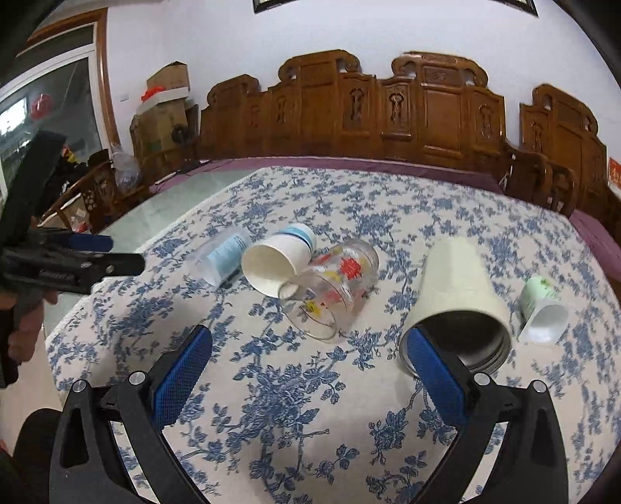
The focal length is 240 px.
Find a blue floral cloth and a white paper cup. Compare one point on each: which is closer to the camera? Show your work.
Blue floral cloth: at (290, 417), depth ≈ 16.5 cm
White paper cup: at (276, 258), depth ≈ 25.1 cm
Comparison: 16.5 < 25.1
Answer: blue floral cloth
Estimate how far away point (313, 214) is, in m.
0.44
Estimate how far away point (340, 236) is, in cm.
36.5
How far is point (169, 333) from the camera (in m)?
0.24
